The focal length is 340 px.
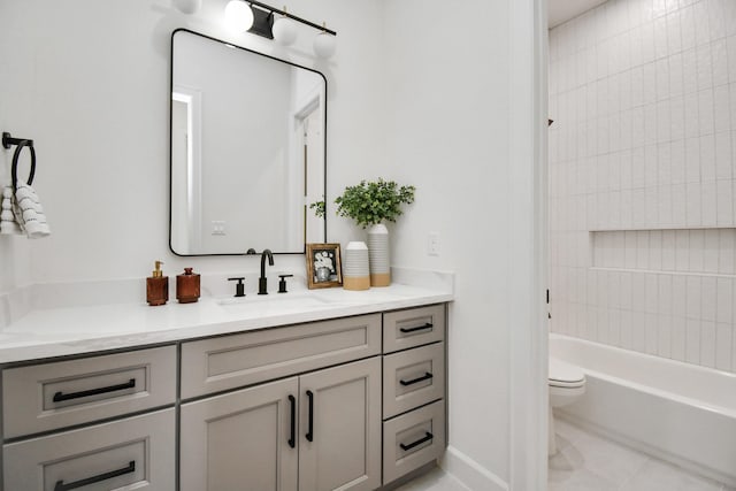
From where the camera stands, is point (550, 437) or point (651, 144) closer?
point (550, 437)

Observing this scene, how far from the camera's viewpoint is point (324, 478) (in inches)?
48.6

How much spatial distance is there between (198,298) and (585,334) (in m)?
2.68

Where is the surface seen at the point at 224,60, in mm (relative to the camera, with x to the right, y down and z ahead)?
(-662, -856, 1563)

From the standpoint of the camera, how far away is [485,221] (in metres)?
1.48

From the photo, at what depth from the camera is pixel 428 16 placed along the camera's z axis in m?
1.78

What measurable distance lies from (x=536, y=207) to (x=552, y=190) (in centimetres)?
181

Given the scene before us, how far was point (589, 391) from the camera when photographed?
6.70 ft

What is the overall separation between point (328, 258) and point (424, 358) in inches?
27.7

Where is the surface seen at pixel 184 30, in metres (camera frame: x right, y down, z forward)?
(-0.78, -0.92, 1.44)

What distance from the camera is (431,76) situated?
1.75 meters

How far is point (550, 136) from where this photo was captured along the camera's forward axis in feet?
9.37

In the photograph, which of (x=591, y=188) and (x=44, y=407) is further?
(x=591, y=188)

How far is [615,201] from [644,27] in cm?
119

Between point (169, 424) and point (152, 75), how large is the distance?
1325mm

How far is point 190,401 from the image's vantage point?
0.99 m

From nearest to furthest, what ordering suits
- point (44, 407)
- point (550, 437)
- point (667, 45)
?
point (44, 407)
point (550, 437)
point (667, 45)

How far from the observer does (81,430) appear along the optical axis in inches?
33.5

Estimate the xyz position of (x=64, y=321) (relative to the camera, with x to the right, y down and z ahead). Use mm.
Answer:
(-922, 231, 1028)

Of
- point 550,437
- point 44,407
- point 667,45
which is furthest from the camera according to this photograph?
point 667,45

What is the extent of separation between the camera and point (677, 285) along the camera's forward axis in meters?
2.15

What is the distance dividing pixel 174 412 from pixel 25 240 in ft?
2.67

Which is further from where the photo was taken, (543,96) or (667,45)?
(667,45)
